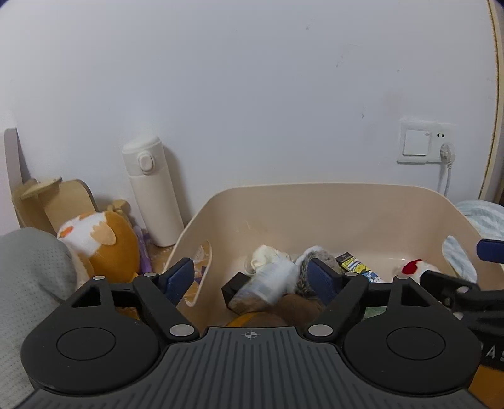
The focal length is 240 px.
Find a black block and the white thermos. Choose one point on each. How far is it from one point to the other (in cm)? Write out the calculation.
Black block: at (236, 286), depth ≈ 24.2 cm
White thermos: at (154, 192), depth ≈ 33.2 cm
Offset across the image ≈ 16.8 cm
Depth offset = 33.2 − 24.2 = 9.0 cm
Straight-line distance = √(offset across the image² + depth offset²) = √(16.8² + 9.0²) = 19.1 cm
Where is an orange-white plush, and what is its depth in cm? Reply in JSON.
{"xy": [100, 248], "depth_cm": 24.9}
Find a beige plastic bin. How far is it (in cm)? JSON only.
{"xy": [331, 201], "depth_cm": 27.9}
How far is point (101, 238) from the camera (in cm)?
25.3
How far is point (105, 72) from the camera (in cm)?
28.3
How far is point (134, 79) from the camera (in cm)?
29.9
